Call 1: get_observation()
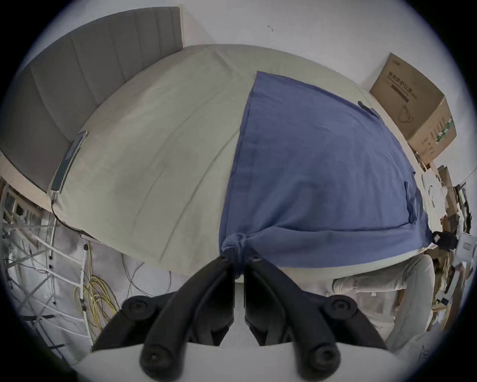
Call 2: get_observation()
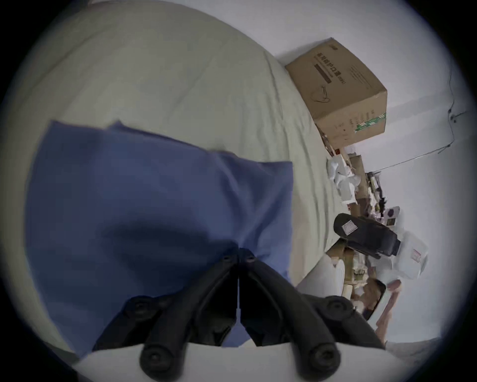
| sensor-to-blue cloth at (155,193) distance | 10 centimetres |
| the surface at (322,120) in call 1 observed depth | 24 centimetres |
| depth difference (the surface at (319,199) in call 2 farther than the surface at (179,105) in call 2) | 22 centimetres |
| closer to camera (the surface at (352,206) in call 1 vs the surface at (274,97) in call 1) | The surface at (352,206) in call 1 |
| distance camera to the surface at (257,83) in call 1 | 28 centimetres |
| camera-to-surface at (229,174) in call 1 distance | 18 centimetres |
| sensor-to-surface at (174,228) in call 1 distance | 16 centimetres |
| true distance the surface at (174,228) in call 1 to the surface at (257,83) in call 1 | 36 centimetres |
